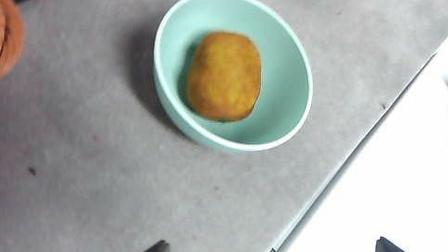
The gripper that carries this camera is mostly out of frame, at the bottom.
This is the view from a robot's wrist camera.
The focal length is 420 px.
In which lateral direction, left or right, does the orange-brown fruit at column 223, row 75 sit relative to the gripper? left
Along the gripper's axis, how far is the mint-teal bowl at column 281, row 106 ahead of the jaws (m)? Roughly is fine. 0.22 meters from the fingertips.
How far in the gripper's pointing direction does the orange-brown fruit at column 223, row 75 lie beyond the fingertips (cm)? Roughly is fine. 20 centimeters.
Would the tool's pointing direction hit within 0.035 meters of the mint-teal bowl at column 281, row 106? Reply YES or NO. YES.
